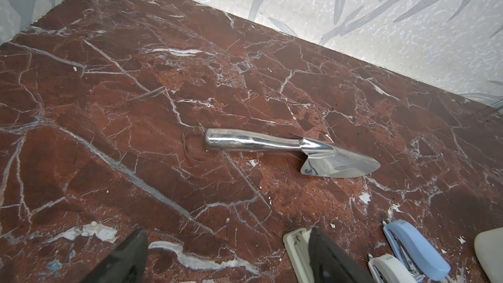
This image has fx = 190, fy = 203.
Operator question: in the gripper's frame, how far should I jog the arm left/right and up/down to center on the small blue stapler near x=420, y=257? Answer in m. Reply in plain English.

In the end effector's frame, pointing the fingers straight at the small blue stapler near x=420, y=257 calls for a shift of 0.225m right and 0.136m down.

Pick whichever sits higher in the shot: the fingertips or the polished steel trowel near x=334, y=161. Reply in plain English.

In the shot, the polished steel trowel near x=334, y=161 appears higher than the fingertips.

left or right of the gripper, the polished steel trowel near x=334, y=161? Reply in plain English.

Horizontally, the polished steel trowel near x=334, y=161 is offset from the gripper to the right.

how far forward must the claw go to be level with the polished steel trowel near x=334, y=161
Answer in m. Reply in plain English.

The polished steel trowel near x=334, y=161 lies ahead of the gripper tips, along the gripper axis, by 0.168m.

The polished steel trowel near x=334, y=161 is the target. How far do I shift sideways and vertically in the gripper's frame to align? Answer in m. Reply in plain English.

In gripper coordinates, pointing the fingers straight at the polished steel trowel near x=334, y=161 calls for a shift of 0.159m right and 0.078m down.

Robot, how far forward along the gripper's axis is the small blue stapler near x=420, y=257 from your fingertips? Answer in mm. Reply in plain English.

To be level with the small blue stapler near x=420, y=257, the gripper must still advance 73mm.

